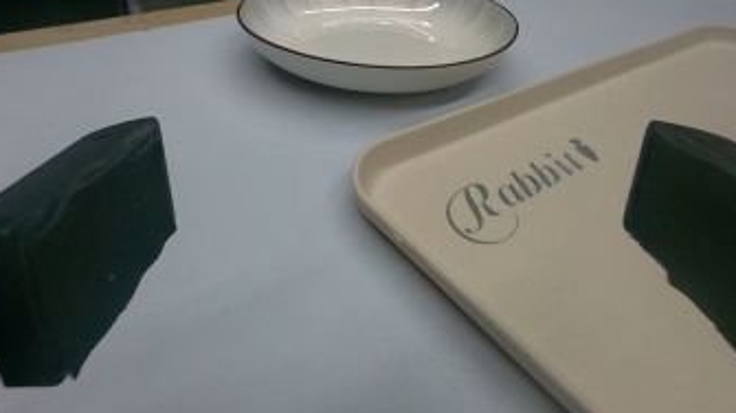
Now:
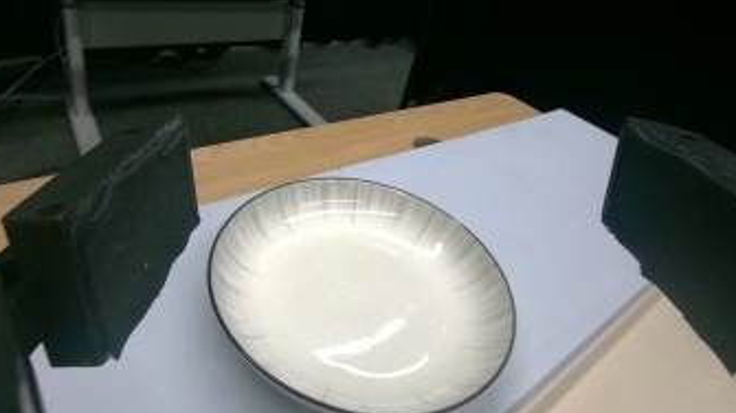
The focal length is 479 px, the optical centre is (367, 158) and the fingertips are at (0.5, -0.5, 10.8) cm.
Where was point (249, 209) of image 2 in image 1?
out of view
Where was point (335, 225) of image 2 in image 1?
[356, 17]
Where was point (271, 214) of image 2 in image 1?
[296, 0]
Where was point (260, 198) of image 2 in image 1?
out of view
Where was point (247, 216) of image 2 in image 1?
out of view
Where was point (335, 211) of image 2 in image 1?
[355, 7]
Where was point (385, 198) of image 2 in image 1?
out of view
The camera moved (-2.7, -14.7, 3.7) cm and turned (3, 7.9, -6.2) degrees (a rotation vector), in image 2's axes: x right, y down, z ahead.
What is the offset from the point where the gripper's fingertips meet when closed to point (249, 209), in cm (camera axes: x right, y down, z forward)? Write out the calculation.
Same point in image 1: out of view, so can't triangulate
Estimated depth ≈ 31.2 cm
Right of the camera = (x - centre x) · depth / focal length = (249 - 367) · 31.2 / 479 = -7.7 cm
Down from the camera = (y - centre y) · depth / focal length = (209 - 158) · 31.2 / 479 = 3.3 cm
Offset = (right, down, depth) - fingertips = (-7.7, 3.3, 31.2) - (0.5, -0.5, 10.8) = (-8.2, 3.8, 20.4) cm
Between the fingers? no
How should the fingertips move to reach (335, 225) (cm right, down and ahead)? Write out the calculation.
Same point in image 1: (356, 17)
Lens distortion: small
With the camera's turn undone = (356, 17) rotated by (-3, -7.9, 6.2) degrees = (304, 39)
Disparity in y = 39 - 225 = -186 px
Pixels from centre = 39 - 158 = -119 px
Depth = (focal length · move down - pixels from centre · move ahead) / disparity = (479 · (-14.7) - (-119) · 3.7) / (-186) = (-7041.3 - (-440.3)) / (-186) = -6601 / (-186) = 35.5 cm
Right of the camera = (x - centre x) · depth / focal length = (335 - 367) · 35.5 / 479 = -2.4 cm
Down from the camera = (y - centre y) · depth / focal length = (225 - 158) · 35.5 / 479 = 5.0 cm
Offset = (right, down, depth) - fingertips = (-2.4, 5.0, 35.5) - (0.5, -0.5, 10.8) = (-2.9, 5.5, 24.7) cm
Between the fingers? no
